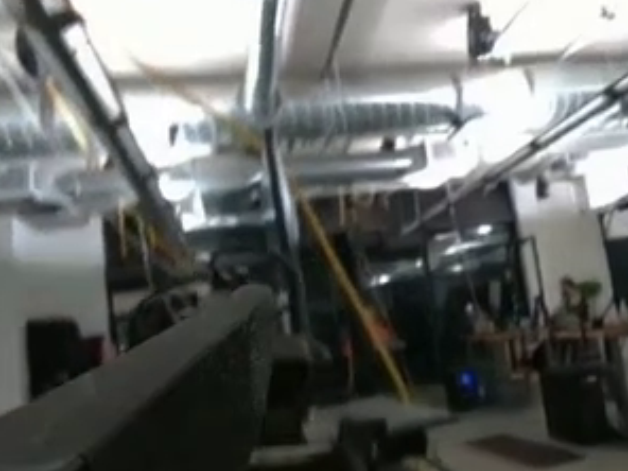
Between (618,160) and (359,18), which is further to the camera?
(618,160)

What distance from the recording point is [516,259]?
17.332ft

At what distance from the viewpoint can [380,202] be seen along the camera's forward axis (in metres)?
5.458

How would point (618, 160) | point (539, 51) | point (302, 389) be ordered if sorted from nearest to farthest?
point (302, 389) < point (539, 51) < point (618, 160)

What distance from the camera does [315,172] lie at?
17.706ft

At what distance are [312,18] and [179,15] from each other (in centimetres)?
75.3

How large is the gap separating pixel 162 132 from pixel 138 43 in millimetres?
986

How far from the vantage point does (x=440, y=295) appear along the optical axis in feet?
17.705

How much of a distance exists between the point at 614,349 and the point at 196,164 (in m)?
3.359

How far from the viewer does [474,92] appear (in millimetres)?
4834

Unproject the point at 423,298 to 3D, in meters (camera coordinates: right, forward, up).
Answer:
(0.881, 5.411, -0.495)

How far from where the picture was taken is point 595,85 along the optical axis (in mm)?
4712

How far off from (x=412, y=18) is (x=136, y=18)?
1553 mm

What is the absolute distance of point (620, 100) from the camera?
4.781 m

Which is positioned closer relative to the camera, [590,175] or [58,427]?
[58,427]

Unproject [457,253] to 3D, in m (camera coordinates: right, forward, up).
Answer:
(1.150, 5.370, -0.144)

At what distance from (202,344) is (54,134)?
4770 mm

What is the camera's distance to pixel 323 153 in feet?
17.690

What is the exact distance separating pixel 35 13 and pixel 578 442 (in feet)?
13.709

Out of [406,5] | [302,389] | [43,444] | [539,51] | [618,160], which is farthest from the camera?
[618,160]

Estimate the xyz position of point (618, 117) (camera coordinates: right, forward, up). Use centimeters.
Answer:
(232.0, 488.1, 89.5)

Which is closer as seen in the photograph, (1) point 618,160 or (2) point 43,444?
(2) point 43,444

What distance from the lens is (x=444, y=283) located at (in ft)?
17.683
